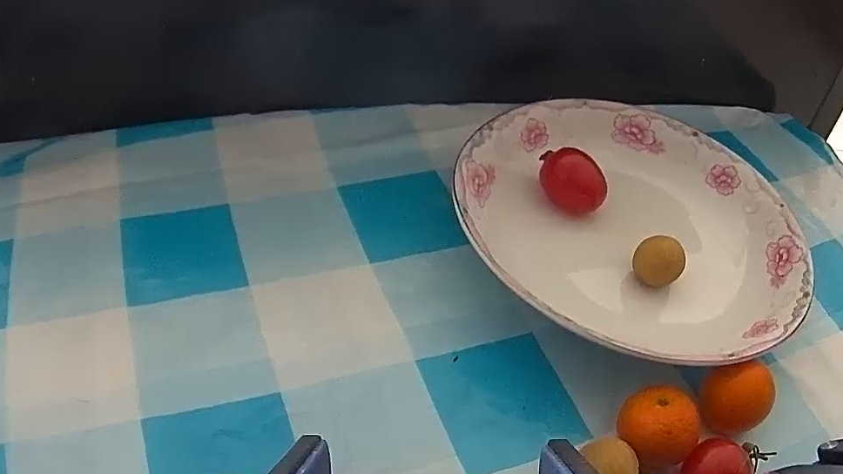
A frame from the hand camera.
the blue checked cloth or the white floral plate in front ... the blue checked cloth
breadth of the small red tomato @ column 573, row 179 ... 2.9 cm
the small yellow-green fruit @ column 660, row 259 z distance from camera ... 28.5 cm
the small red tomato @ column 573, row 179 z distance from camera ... 30.8 cm
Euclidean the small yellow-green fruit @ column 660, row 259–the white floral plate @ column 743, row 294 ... 5.2 cm
